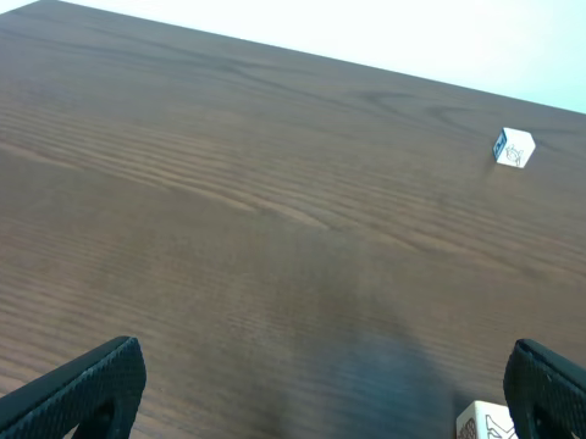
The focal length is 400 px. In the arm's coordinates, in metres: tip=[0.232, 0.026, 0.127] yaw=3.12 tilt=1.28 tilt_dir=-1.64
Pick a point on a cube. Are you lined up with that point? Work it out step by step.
Cube: pixel (485, 421)
Going straight down, the gripper lands: below the picture
Error right in the picture ≈ 0.100 m
Error up in the picture ≈ 0.030 m
Picture right, in the arm's axes = (cos(yaw), sin(yaw)) = (cos(3.12), sin(3.12)) = (-1.000, 0.022)
Picture up, in the arm's axes = (-sin(yaw), cos(yaw)) = (-0.022, -1.000)
Move = error right · picture right + error up · picture up = 0.100 · (-1.000, 0.022) + 0.030 · (-0.022, -1.000) = (-0.101, -0.028) m
Target = tip + move = (0.232, 0.026) + (-0.101, -0.028) = (0.131, -0.002) m
Length of the move = √((-0.101)² + (-0.028)²) = 0.105 m
Lined up (within 0.02 m)? 0.105 ≥ 0.02, so no
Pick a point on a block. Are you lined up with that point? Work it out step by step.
Block: pixel (515, 145)
Going straight down, the gripper lands: below the picture
Error right in the picture ≈ 0.223 m
Error up in the picture ≈ 0.313 m
Picture right, in the arm's axes = (cos(yaw), sin(yaw)) = (cos(3.12), sin(3.12)) = (-1.000, 0.022)
Picture up, in the arm's axes = (-sin(yaw), cos(yaw)) = (-0.022, -1.000)
Move = error right · picture right + error up · picture up = 0.223 · (-1.000, 0.022) + 0.313 · (-0.022, -1.000) = (-0.230, -0.308) m
Target = tip + move = (0.232, 0.026) + (-0.230, -0.308) = (0.002, -0.282) m
Length of the move = √((-0.230)² + (-0.308)²) = 0.384 m
Lined up (within 0.02 m)? 0.384 ≥ 0.02, so no
